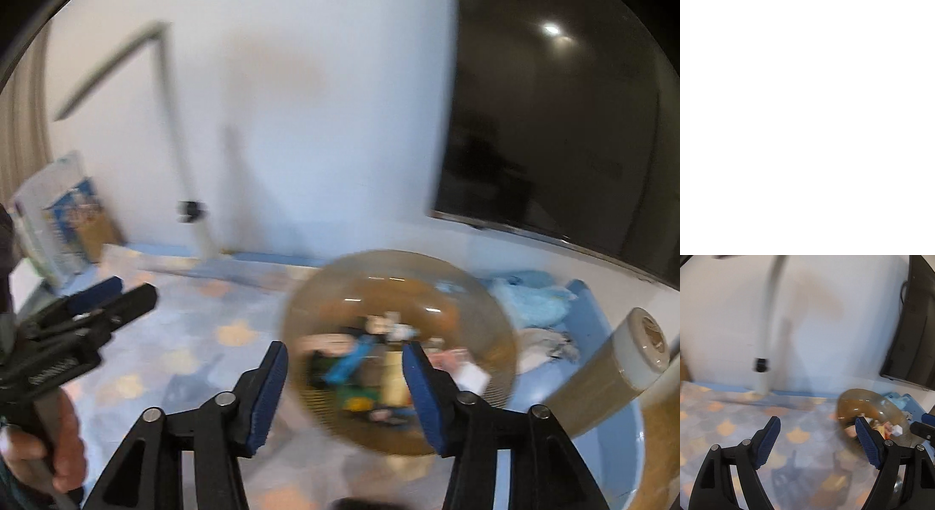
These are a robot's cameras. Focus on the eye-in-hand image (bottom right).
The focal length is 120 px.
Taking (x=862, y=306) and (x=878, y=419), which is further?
(x=878, y=419)

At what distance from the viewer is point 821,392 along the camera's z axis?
0.45 m

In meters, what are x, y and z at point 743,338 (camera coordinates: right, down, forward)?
(-0.191, -0.132, 0.306)

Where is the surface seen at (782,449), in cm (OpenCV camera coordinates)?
(-5.9, 15.1, 23.7)

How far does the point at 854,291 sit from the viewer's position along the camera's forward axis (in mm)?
264

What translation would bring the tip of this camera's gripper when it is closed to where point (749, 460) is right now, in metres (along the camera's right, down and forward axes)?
(-0.045, 0.006, -0.075)

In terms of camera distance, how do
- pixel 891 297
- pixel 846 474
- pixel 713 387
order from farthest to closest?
pixel 713 387 > pixel 891 297 > pixel 846 474

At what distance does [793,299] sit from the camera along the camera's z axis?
0.27 m

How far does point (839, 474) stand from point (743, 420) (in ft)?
0.85

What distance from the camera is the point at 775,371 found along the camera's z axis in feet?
1.24

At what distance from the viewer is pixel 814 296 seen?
27.1cm

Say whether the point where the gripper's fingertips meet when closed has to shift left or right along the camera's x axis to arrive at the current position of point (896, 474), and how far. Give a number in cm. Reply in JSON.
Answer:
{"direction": "right", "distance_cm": 3.5}

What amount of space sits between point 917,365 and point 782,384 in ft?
1.68

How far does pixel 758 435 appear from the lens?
78 mm

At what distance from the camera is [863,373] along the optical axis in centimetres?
42.9

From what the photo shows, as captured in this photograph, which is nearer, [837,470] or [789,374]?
[837,470]

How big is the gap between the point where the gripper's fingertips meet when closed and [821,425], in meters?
0.21

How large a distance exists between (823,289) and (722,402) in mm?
431

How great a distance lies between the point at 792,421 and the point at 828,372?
0.666ft

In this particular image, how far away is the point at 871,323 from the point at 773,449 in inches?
18.06

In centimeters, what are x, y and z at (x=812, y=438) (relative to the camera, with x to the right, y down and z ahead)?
(1.0, 14.1, 27.8)

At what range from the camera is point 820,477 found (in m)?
0.19

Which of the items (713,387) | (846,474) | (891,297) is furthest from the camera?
(713,387)

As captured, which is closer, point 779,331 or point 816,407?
point 779,331

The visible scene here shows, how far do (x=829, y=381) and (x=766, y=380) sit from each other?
227 mm

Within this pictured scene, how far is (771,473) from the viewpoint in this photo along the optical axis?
7.17 inches

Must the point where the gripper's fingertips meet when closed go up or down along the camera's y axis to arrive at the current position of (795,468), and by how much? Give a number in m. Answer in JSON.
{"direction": "down", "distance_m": 0.139}
